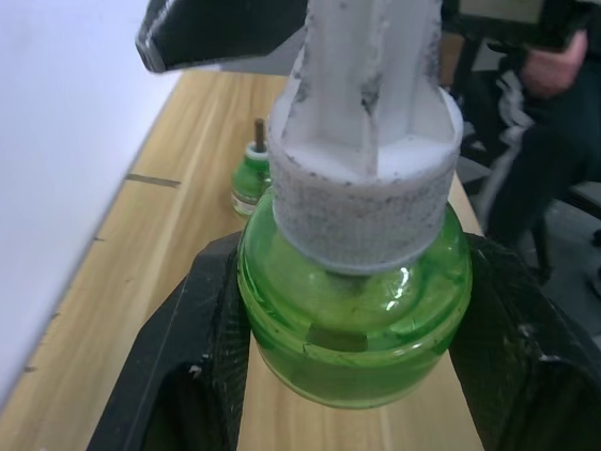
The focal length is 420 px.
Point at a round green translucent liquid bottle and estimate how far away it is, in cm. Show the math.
Pixel: (352, 342)
Opposite edges: (241, 292), (464, 313)
Size in the image = sqrt((464 - 241)^2 + (313 - 292)^2) = 224 px
Actual size ≈ 3.6 cm
Distance from the camera = focal length * actual size / size in the image = 420 * 3.6 / 224 = 6.8 cm
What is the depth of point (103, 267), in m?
0.28
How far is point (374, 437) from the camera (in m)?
0.22
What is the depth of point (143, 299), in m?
0.26
